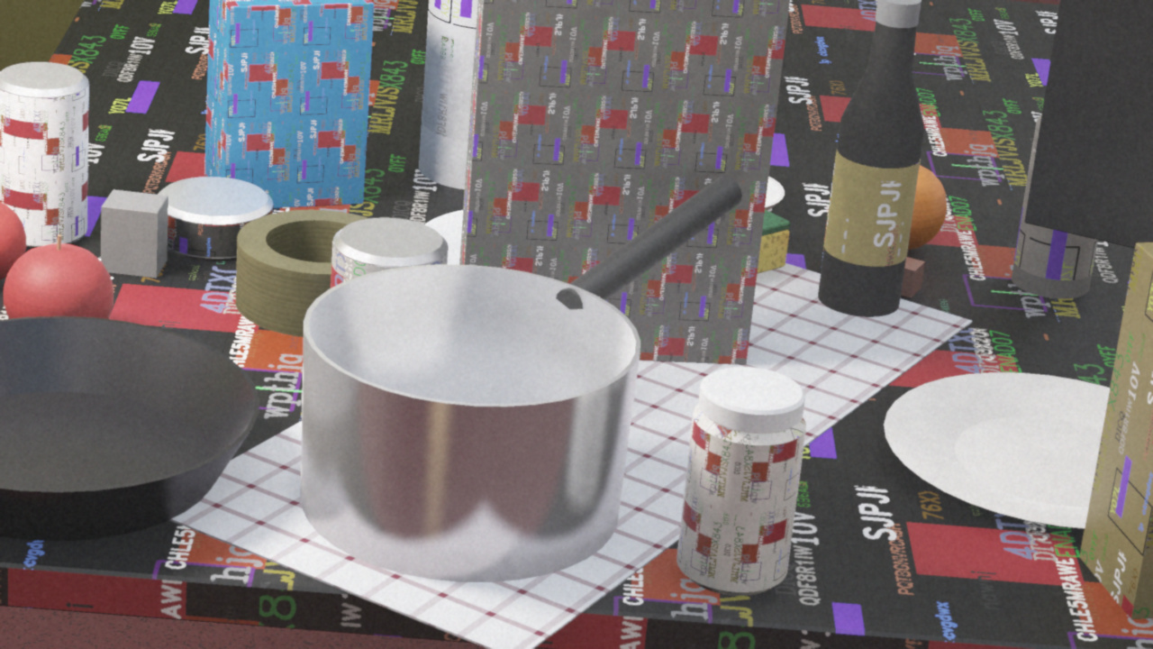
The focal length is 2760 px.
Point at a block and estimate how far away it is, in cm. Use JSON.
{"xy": [134, 233], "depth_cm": 193.8}
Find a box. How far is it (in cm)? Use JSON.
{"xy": [290, 97], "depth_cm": 205.4}
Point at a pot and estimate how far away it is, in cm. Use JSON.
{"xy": [471, 458], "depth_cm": 155.7}
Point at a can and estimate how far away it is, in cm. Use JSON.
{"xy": [45, 150], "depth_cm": 194.5}
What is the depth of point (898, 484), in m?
1.755
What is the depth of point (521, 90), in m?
1.801
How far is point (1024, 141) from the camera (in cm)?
236.8
